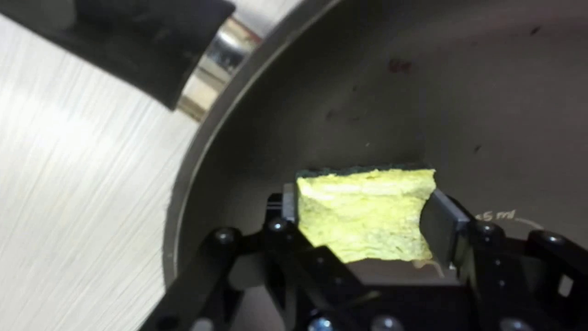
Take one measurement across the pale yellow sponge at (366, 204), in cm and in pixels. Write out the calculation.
Physical span ≈ 4.1 cm
Endpoints: (365, 172), (368, 258)
Apparent span = √((368 − 365)² + (258 − 172)²) = 86 px
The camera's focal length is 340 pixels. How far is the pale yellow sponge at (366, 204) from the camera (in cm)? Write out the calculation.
Depth = focal length × physical span / apparent span = 340 × 4.1 / 86 = 16.2 cm
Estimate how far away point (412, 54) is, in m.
0.143
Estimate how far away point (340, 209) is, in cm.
15.5
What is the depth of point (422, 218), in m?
0.161
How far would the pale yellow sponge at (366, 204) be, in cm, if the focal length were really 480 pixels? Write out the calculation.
Depth = focal length × physical span / apparent span = 480 × 4.1 / 86 = 22.9 cm
